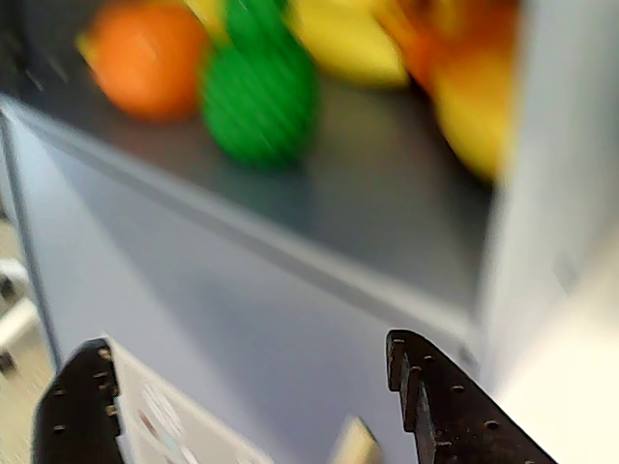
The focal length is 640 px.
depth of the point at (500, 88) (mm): 203
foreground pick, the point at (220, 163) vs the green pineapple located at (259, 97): green pineapple located at (259, 97)
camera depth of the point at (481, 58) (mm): 209
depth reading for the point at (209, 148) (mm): 259
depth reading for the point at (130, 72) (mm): 254
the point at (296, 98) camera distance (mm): 218
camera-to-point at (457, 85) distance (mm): 213
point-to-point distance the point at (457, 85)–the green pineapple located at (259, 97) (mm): 67
